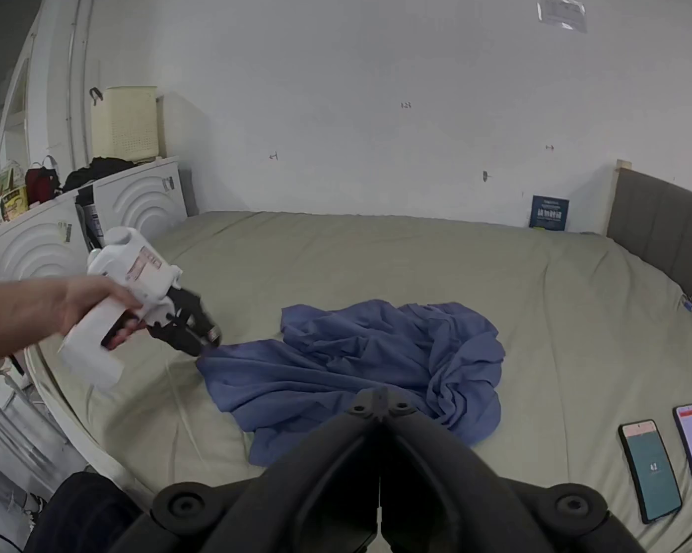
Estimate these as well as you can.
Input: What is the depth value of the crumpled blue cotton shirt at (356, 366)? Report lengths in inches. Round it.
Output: 16 in
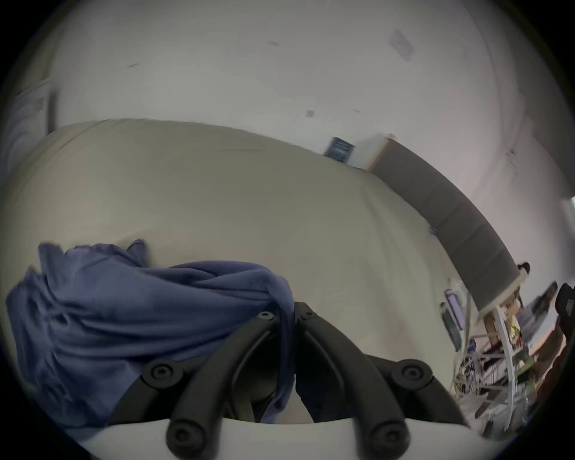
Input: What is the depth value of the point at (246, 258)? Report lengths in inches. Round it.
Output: 9 in
